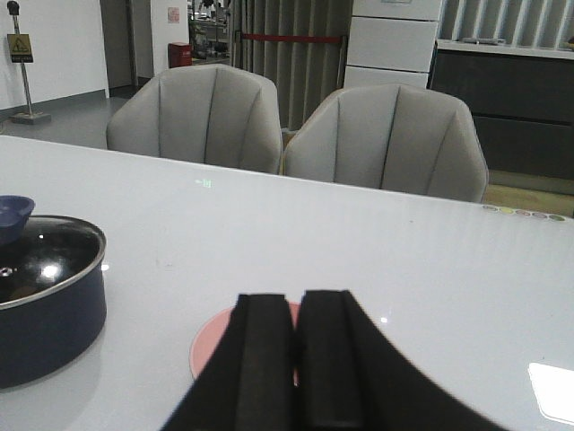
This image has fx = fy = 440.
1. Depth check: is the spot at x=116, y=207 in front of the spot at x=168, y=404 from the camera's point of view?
No.
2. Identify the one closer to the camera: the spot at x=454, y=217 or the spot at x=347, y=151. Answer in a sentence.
For the spot at x=454, y=217 versus the spot at x=347, y=151, closer to the camera is the spot at x=454, y=217.
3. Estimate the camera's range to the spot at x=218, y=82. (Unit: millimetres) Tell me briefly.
The spot at x=218, y=82 is at a depth of 1244 mm.
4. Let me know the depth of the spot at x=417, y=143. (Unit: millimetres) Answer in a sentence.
In camera coordinates, the spot at x=417, y=143 has a depth of 1114 mm.
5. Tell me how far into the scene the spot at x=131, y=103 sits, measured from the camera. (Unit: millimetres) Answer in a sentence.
The distance from the camera to the spot at x=131, y=103 is 1203 mm.
